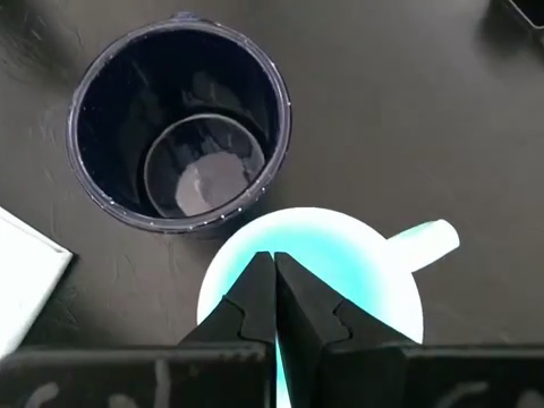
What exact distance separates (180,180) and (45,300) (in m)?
0.12

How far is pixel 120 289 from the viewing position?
229mm

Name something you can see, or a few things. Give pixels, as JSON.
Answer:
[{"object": "turquoise mug", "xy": [329, 278]}]

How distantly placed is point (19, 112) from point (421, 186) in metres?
0.28

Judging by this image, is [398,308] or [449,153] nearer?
[398,308]

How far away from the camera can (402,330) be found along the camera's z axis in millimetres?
143

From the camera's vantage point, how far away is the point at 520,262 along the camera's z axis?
24.2cm

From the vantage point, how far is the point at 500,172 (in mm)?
254

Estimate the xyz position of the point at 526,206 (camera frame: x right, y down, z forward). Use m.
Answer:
(0.163, 0.002, 0.250)

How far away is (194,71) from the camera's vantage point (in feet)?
0.66

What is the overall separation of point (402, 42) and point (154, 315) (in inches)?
10.01

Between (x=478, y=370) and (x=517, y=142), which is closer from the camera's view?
(x=478, y=370)

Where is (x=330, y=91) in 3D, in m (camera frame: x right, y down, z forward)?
(0.040, -0.079, 0.261)

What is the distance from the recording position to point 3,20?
0.867 feet

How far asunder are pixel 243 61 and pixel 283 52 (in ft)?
0.33

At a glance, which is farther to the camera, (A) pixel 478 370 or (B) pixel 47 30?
(B) pixel 47 30

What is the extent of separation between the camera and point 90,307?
0.23 meters

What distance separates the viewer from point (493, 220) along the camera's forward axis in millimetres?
247
